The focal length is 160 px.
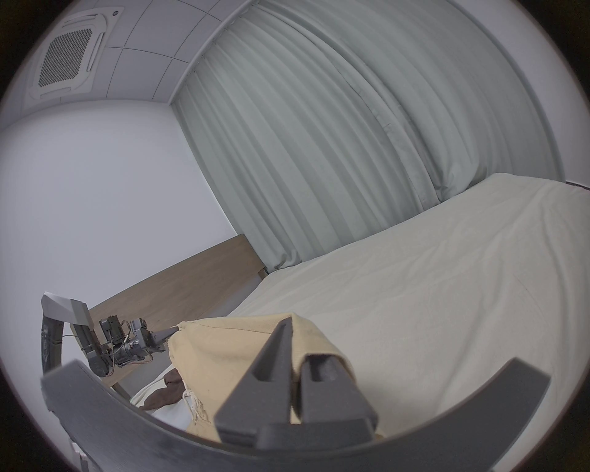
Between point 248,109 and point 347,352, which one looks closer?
point 347,352

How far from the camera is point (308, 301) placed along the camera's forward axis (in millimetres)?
655

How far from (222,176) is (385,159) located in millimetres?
1339

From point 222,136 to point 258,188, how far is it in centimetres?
62.3

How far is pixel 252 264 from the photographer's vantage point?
55.77 inches

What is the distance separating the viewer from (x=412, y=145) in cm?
69.1

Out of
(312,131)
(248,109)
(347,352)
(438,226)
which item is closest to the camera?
(347,352)

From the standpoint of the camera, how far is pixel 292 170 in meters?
1.12

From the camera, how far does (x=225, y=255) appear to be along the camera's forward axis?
1.26m

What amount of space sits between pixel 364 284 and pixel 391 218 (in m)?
0.64

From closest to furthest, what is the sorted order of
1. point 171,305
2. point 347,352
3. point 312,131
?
point 347,352 → point 171,305 → point 312,131

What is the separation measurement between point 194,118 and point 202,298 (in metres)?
1.76

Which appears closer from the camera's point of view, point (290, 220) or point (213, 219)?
point (290, 220)

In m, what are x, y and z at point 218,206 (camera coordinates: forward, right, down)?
(1.491, -0.766, -0.296)

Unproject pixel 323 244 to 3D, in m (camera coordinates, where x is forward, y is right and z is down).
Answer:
(1.209, 0.221, 0.065)

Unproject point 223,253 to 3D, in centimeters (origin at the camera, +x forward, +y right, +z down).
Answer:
(125.5, -58.6, 14.0)

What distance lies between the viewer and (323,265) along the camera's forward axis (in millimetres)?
987

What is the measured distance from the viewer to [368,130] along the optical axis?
2.686 ft

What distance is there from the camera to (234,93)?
103.9cm

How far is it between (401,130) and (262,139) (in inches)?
37.54

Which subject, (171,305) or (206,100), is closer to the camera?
(171,305)

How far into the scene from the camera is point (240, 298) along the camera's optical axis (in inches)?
46.56

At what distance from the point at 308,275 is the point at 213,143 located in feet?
4.75
